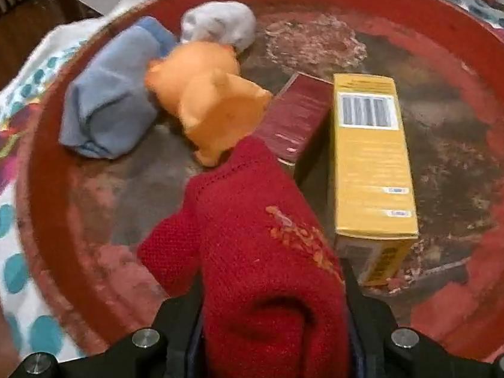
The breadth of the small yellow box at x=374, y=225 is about 3 cm.
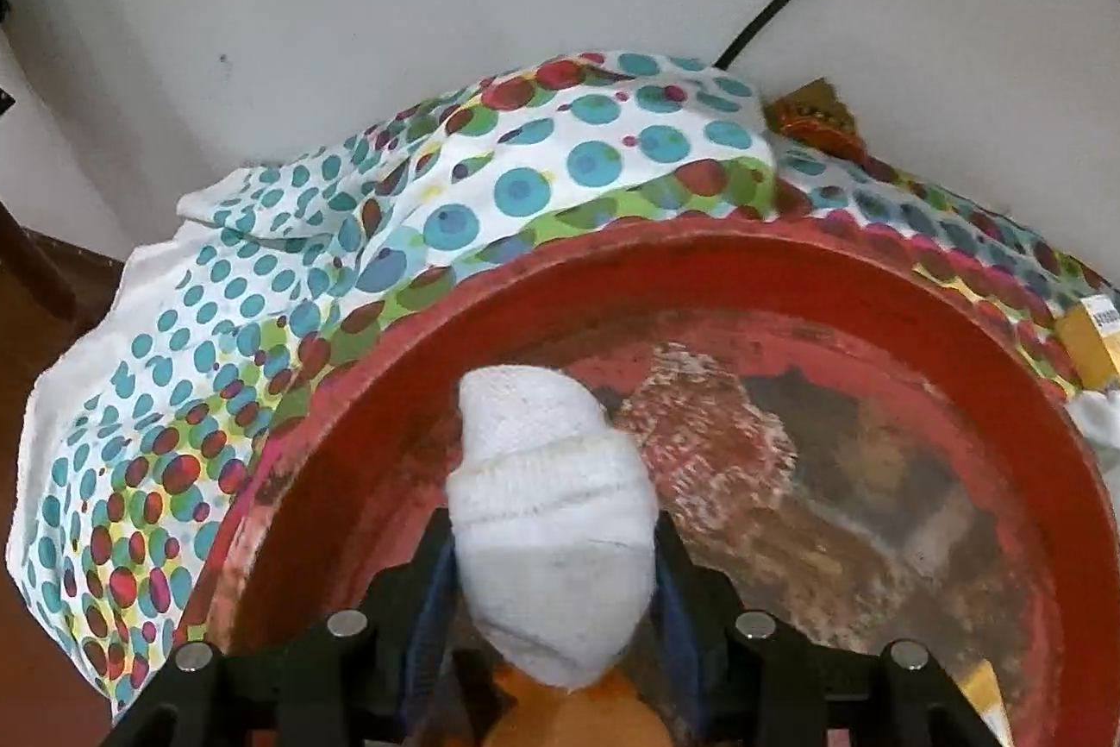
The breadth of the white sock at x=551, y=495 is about 4 cm.
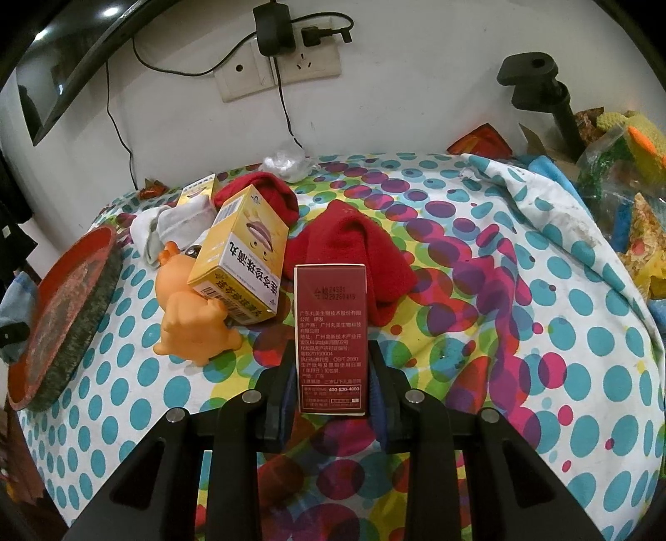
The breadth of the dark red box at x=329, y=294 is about 3 cm.
